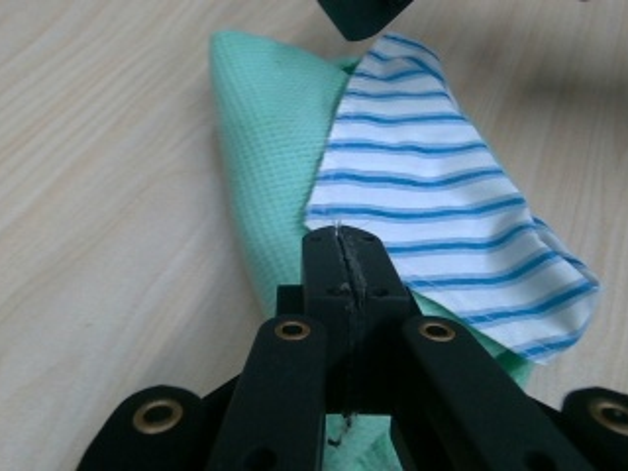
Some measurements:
Looking at this photo, what's the depth of pixel (124, 63)? I need it in cm. Digits only. 20.3
Any idea how far pixel (130, 212) is from pixel (346, 314)? I need it in cm. Digits only. 12.2
Which is more close to camera, pixel (104, 338) or pixel (366, 289)? pixel (366, 289)
